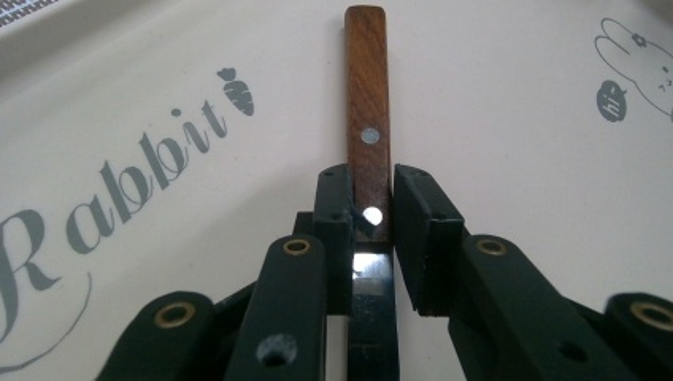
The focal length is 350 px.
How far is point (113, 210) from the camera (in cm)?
9.5
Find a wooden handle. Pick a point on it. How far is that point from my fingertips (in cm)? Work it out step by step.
Where the fingertips would meet: at (367, 196), depth ~ 11.2 cm
Wooden handle: at (367, 115), depth ~ 10.8 cm
Forward = object depth - fingertip depth = 10.8 - 11.2 = -0.4 cm
Right of the fingertips ~ 0.0 cm
Down from the fingertips ~ -2.6 cm
Total distance = sqrt(forward**2 + right**2 + down**2) = sqrt((-0.4)**2 + 0.0**2 + (-2.6)**2) = 2.6 cm
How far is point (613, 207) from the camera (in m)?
0.154
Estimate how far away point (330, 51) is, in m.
0.140
